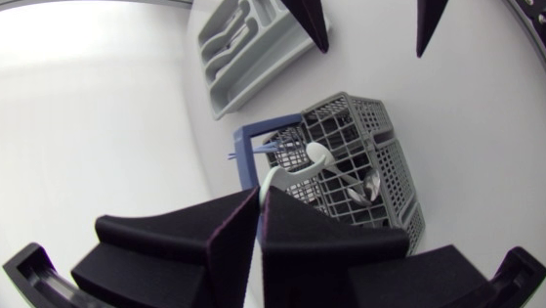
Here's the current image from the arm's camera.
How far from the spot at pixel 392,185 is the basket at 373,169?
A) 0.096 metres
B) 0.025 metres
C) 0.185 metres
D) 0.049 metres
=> D
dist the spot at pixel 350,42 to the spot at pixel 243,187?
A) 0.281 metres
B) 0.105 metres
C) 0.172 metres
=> A
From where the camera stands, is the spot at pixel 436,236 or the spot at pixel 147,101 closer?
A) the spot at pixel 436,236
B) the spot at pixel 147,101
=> A
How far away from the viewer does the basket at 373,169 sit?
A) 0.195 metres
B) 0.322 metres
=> A
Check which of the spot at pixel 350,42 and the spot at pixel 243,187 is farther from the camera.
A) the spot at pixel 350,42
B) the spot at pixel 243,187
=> A
